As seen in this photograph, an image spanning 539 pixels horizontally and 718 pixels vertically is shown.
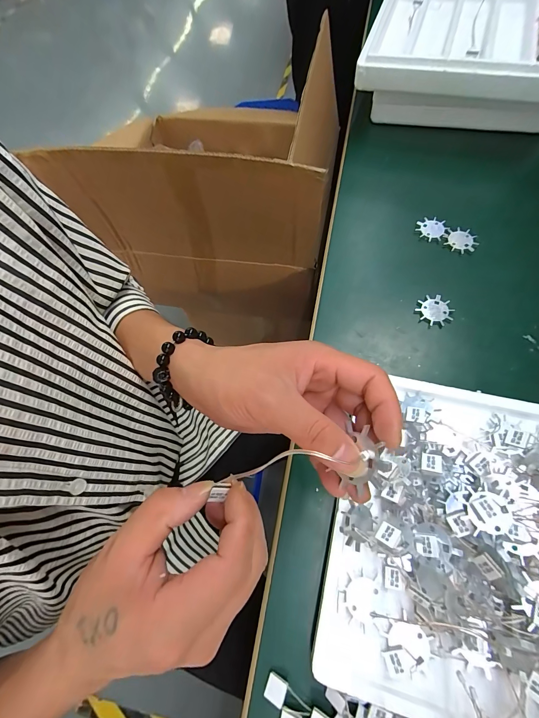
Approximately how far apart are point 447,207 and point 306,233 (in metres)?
0.228

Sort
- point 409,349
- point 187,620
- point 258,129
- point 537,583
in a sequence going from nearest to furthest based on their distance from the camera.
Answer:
point 187,620 < point 537,583 < point 409,349 < point 258,129

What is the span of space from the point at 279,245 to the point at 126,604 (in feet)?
1.711

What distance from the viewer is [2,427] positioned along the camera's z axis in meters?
0.174

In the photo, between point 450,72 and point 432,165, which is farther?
point 432,165

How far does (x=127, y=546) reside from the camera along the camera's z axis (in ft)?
0.548

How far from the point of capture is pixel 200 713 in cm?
79.8

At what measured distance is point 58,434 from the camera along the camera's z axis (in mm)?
208

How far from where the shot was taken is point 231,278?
634 mm

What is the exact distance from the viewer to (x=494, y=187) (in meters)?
0.490

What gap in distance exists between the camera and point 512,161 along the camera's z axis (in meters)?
0.481

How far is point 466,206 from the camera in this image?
1.643 ft

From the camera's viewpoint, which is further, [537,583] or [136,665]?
[537,583]

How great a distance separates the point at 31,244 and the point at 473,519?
367 mm

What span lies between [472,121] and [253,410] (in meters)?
0.573

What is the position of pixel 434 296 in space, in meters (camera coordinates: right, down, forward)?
(0.193, -0.074, 0.364)

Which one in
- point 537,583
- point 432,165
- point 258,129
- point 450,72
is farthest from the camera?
point 258,129

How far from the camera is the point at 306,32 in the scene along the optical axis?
0.775 metres

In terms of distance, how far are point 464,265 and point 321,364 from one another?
0.989ft

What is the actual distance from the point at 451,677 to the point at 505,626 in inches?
2.33

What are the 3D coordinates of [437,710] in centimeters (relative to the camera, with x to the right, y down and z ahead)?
(12.0, 25.0, 22.1)

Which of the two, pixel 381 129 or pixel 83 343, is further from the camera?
pixel 381 129

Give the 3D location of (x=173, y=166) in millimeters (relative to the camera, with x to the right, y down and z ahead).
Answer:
(-138, -276, 446)
